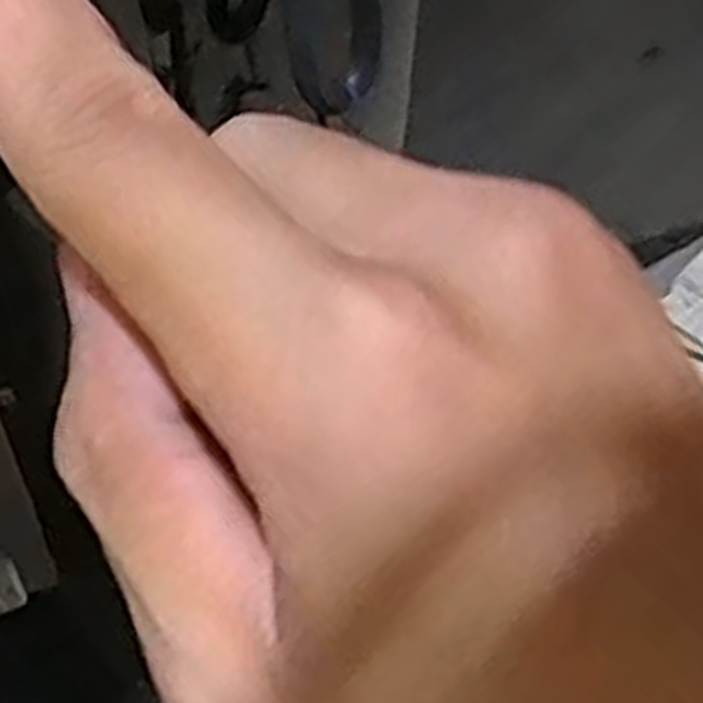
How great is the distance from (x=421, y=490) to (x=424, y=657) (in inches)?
0.74

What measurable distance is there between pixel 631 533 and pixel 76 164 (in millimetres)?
77

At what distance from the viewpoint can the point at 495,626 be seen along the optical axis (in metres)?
0.14

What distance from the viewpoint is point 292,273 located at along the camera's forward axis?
13.6 cm

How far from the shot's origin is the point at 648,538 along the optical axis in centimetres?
14.5

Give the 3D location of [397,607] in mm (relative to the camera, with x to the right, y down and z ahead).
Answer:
(5, 27, 136)

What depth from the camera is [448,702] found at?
0.457 feet

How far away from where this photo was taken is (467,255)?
146mm

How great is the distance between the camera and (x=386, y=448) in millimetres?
132

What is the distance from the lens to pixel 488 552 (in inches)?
5.35

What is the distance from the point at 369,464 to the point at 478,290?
2.5cm

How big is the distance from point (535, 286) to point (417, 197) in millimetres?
21

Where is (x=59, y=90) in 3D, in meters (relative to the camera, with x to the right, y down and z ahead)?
(-0.036, -0.033, 0.149)

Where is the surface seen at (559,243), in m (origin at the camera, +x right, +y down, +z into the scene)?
(0.025, -0.013, 0.150)

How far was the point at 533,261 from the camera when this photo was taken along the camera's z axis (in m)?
0.15

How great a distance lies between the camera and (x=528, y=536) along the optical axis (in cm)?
13.7

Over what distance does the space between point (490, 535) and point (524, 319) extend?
0.082ft
